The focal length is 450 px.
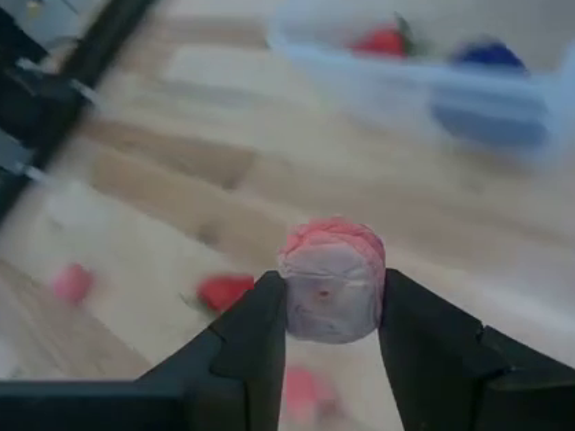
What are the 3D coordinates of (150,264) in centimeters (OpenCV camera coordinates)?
(-10.5, 3.7, 34.2)

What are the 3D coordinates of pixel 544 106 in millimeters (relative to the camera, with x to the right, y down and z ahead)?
(99, -42, 170)

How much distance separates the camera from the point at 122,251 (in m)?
0.365

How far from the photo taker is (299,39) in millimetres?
268

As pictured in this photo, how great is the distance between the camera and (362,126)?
30.1 cm

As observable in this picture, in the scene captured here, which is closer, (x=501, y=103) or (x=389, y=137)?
(x=501, y=103)

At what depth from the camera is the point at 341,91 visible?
267 mm

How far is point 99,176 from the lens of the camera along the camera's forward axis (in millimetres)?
430

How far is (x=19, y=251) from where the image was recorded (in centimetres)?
44.1

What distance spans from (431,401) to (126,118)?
0.442 meters

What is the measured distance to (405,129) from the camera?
0.279 metres

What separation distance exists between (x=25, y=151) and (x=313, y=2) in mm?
374

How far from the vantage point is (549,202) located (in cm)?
22.3

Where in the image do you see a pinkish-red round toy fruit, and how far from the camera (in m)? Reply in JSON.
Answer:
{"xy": [331, 280], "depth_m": 0.100}

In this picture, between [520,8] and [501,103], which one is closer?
[501,103]

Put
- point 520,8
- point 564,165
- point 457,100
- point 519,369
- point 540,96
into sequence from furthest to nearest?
point 520,8, point 564,165, point 457,100, point 540,96, point 519,369

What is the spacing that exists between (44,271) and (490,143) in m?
0.382

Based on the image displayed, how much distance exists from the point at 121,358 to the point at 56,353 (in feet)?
0.239
